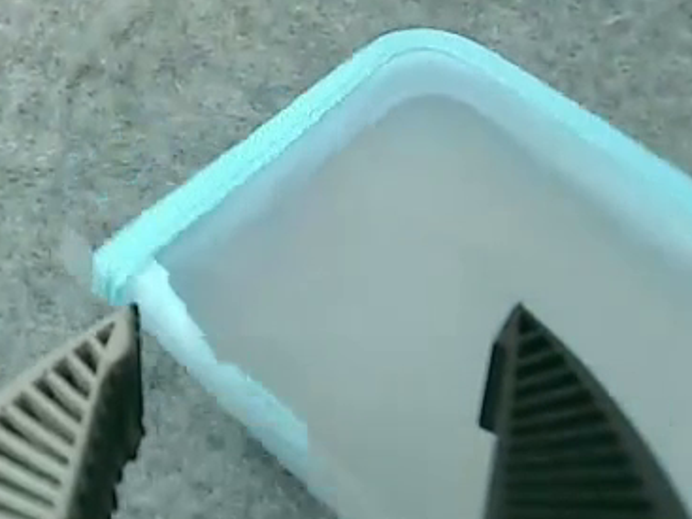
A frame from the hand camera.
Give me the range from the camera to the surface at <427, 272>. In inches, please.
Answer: 8.6 inches from the camera.
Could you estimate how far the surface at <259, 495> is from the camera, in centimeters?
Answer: It's 19.8 centimeters away.
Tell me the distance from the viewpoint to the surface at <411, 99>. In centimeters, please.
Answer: I'd say 23.9 centimeters.
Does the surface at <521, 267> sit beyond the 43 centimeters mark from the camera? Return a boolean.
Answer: False
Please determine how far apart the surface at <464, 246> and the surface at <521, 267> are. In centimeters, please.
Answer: Roughly 1.5 centimeters.
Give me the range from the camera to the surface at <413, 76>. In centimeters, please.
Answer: Estimated at 24.2 centimeters.
